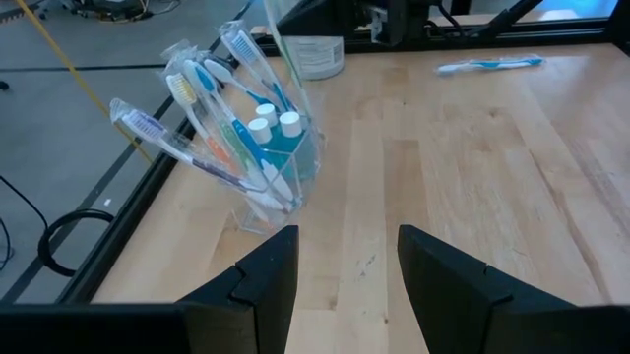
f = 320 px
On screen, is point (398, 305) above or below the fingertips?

below

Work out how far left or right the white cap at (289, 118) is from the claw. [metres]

left 0.042 metres

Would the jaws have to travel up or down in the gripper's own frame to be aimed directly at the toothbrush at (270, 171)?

down

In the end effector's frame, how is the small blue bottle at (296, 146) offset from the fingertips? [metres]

left 0.034 metres, down 0.030 metres, forward 0.251 metres

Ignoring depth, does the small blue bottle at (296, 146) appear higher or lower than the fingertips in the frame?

higher

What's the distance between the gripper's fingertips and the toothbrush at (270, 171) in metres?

~0.240 metres

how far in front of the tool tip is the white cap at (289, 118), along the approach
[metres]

~0.259 metres

